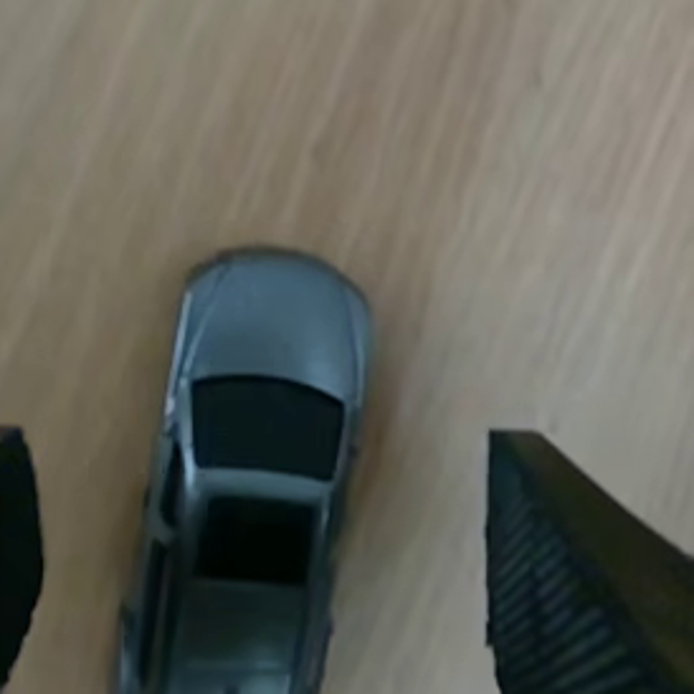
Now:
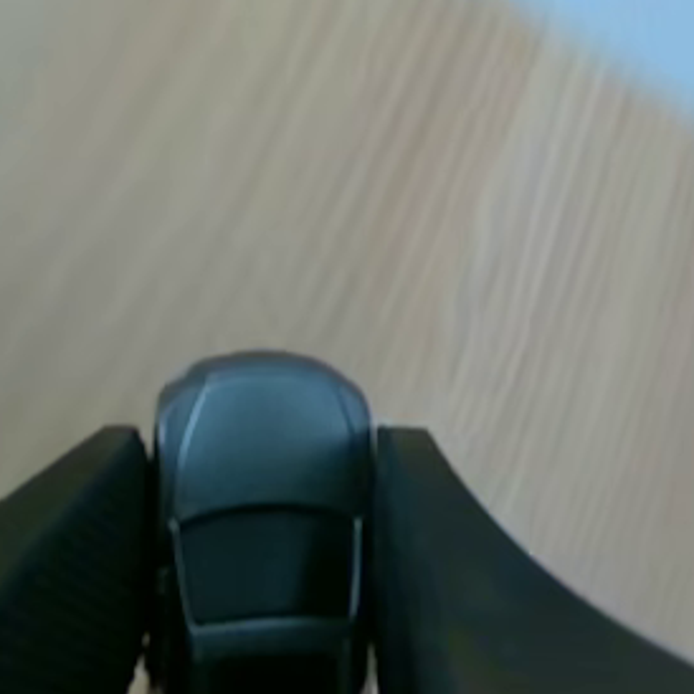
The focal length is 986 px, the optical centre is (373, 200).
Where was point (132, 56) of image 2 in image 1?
out of view
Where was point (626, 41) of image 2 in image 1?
out of view
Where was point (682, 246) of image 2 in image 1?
out of view
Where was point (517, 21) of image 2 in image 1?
out of view
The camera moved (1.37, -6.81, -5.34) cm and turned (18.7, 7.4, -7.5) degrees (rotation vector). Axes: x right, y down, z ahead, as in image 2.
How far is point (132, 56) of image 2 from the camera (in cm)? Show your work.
Same point in image 1: out of view, so can't triangulate
Depth by eye ≈ 24.4 cm
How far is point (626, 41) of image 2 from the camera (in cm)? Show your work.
Same point in image 1: out of view, so can't triangulate
Depth by eye ≈ 25.5 cm
